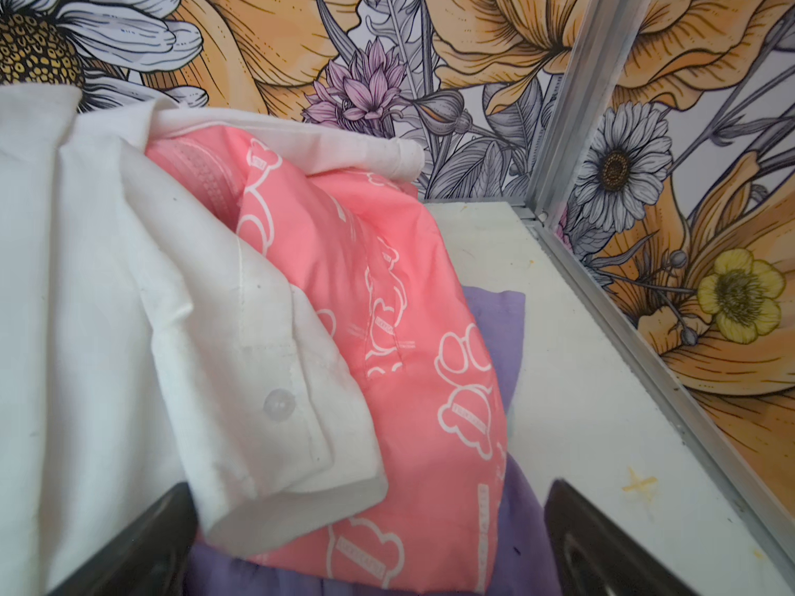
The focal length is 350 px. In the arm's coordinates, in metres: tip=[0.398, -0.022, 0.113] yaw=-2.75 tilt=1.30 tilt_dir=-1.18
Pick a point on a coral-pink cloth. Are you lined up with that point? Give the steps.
Coral-pink cloth: pixel (349, 237)
Where the gripper would land if lowered straight down: (364, 561)
Offset right in the image ≈ -0.009 m
Offset up in the image ≈ 0.128 m
Image right, in the arm's axes = (cos(yaw), sin(yaw)) = (cos(-2.75), sin(-2.75)) = (-0.924, -0.382)
Image up, in the arm's axes = (-sin(yaw), cos(yaw)) = (0.382, -0.924)
Move = offset right × image right + offset up × image up = -0.009 × (-0.924, -0.382) + 0.128 × (0.382, -0.924) = (0.057, -0.115) m
Target = tip + move = (0.398, -0.022) + (0.057, -0.115) = (0.455, -0.137) m
Length of the move = √(0.057² + (-0.115)²) = 0.128 m
Lined up (within 0.02 m)? 0.128 ≥ 0.02, so no
